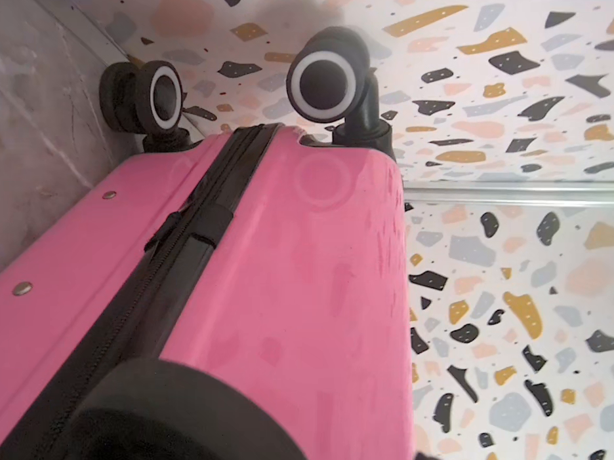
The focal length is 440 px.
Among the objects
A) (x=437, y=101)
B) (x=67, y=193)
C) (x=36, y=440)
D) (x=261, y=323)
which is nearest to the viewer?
(x=36, y=440)

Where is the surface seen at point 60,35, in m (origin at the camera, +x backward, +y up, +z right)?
(-0.270, 0.124, -0.167)

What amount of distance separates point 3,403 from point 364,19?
0.332 metres

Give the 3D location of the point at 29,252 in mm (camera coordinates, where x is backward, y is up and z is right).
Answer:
(-229, -13, -161)

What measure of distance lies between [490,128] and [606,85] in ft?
0.383

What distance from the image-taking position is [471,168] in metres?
0.714

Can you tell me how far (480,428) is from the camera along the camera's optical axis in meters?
0.765

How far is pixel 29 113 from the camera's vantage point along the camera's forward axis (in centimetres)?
24.4

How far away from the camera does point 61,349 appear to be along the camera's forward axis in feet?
0.541

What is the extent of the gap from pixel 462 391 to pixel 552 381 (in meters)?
0.122

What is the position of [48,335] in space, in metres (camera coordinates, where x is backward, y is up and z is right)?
(-0.172, -0.043, -0.112)

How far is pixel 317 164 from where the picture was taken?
28.2 centimetres

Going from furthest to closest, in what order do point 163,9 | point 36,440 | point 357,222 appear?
point 163,9
point 357,222
point 36,440

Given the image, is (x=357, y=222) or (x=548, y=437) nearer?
(x=357, y=222)

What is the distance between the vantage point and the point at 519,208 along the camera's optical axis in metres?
0.790

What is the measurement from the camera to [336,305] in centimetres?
20.0

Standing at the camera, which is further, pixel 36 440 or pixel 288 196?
pixel 288 196

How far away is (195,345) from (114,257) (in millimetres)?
78

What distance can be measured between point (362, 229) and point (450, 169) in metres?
0.526

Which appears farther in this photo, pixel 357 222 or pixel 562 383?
pixel 562 383

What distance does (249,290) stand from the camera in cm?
19.9

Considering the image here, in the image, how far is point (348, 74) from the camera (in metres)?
0.291

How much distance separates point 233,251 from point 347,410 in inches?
3.40
